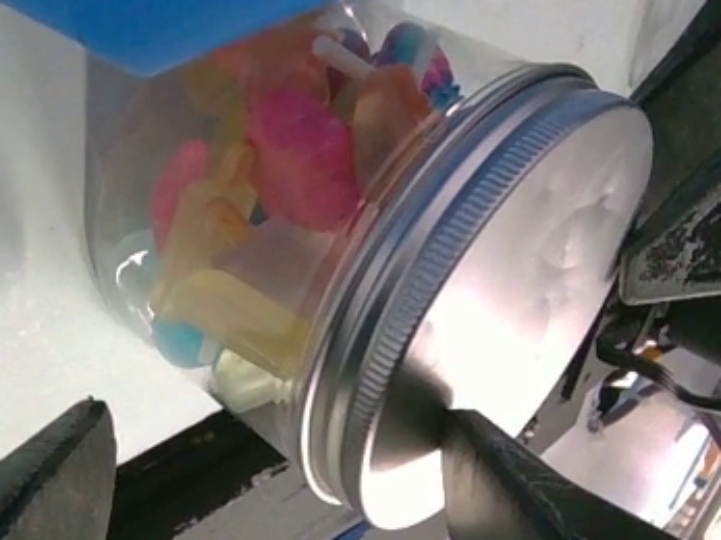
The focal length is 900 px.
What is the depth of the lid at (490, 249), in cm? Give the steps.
Actual size ~ 7.4 cm
Edge pixels: (333, 496), (594, 86)
Apparent size = sqrt((594 - 333)**2 + (496 - 86)**2) = 486 px
Depth = focal length * actual size / apparent size = 900 * 7.4 / 486 = 13.7 cm
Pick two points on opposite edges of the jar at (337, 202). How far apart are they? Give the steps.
Actual size ~ 7.2 cm
Edge pixels: (212, 395), (449, 32)
Apparent size = sqrt((449 - 212)**2 + (395 - 32)**2) = 434 px
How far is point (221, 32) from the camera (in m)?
0.069
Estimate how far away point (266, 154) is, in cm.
13.7
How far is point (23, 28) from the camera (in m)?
0.131
